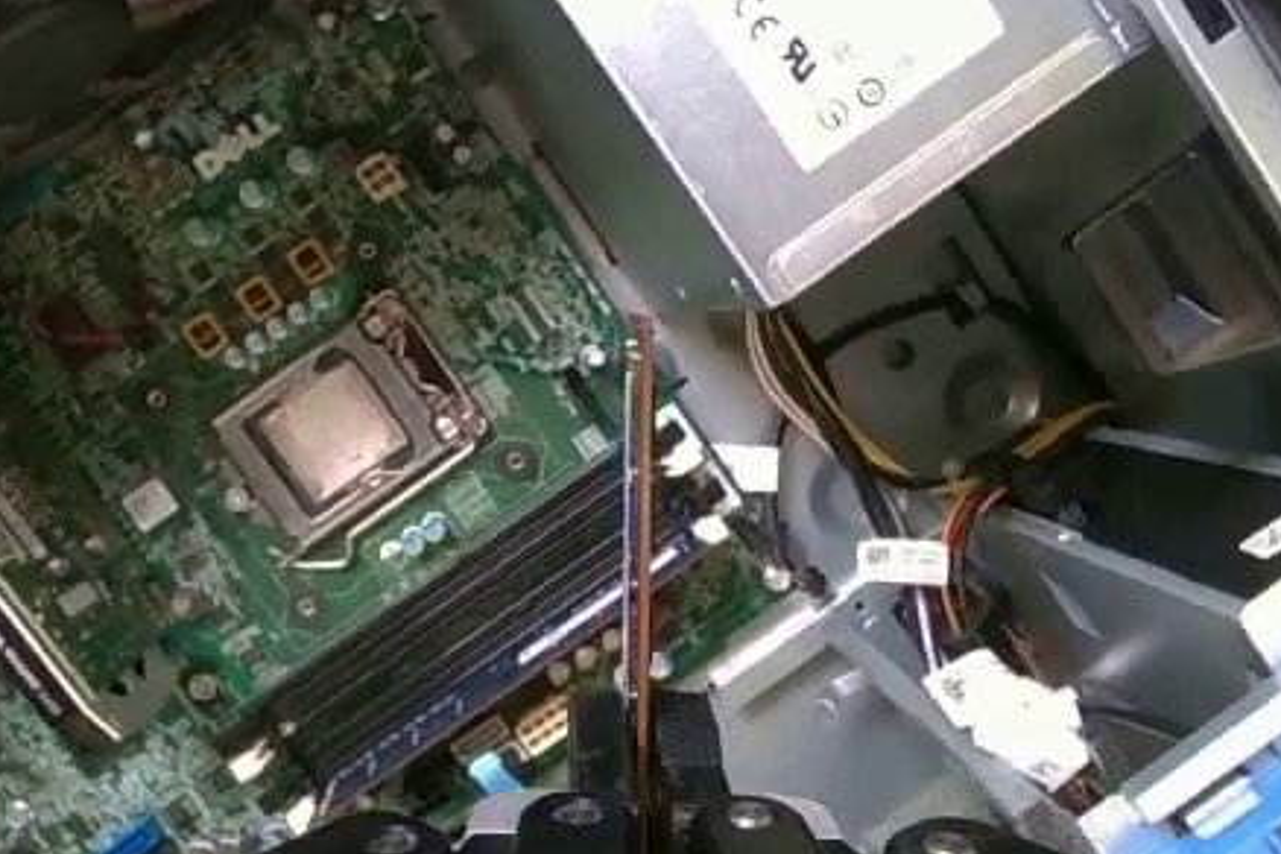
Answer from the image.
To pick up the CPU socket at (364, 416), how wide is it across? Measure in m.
0.067 metres
